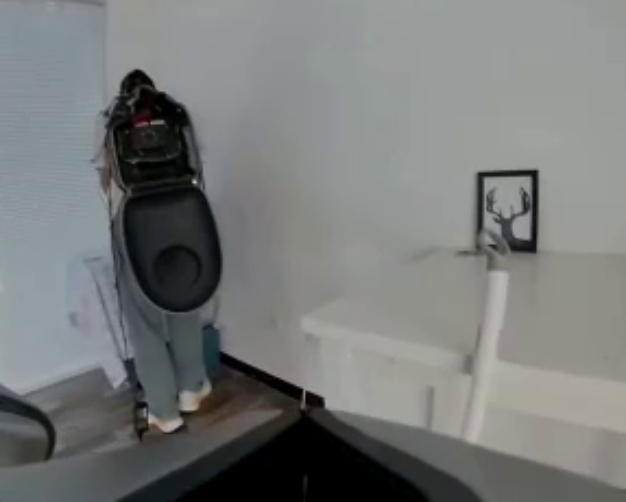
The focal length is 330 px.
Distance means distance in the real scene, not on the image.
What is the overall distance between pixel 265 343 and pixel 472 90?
4.237 ft

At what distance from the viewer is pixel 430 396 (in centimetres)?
94.3

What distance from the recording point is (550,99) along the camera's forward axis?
63.2 centimetres

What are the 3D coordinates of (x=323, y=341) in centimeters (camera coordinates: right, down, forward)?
(1.6, 12.8, 45.6)

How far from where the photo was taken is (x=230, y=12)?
4.116 feet

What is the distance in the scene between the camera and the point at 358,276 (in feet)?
3.570

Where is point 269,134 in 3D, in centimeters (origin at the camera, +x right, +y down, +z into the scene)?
(-16.9, -45.4, 123.7)

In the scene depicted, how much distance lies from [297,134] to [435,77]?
51.7cm

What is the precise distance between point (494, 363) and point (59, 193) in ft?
6.970

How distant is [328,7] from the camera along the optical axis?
37.64 inches

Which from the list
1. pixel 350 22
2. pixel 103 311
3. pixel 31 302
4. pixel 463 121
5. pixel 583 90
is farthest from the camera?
pixel 31 302

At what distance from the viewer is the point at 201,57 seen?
1.435 meters

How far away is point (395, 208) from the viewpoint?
0.954 m

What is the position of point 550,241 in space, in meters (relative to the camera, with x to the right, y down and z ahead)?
(0.570, -0.024, 0.694)

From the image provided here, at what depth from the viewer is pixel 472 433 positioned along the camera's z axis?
0.935 ft

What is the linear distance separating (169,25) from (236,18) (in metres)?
0.685

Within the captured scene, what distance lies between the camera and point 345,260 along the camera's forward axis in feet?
3.643

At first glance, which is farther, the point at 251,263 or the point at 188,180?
the point at 251,263

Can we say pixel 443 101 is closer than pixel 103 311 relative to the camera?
Yes

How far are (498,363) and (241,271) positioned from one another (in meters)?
1.332

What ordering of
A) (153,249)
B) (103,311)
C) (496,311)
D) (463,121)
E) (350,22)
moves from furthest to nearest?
(103,311) → (153,249) → (350,22) → (463,121) → (496,311)

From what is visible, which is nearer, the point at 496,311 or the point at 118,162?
the point at 496,311

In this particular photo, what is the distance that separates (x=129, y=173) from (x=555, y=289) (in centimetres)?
120.7
